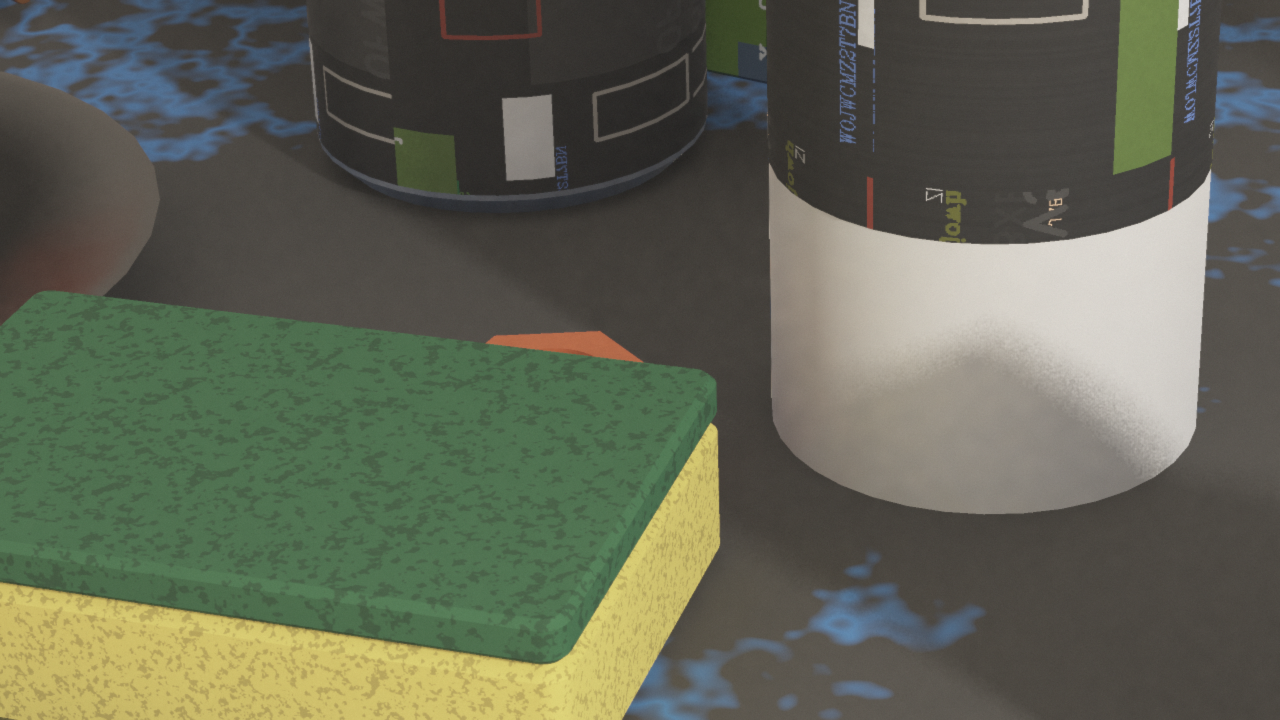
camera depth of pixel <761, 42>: 0.55m
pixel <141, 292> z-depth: 0.49m
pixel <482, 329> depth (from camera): 0.47m
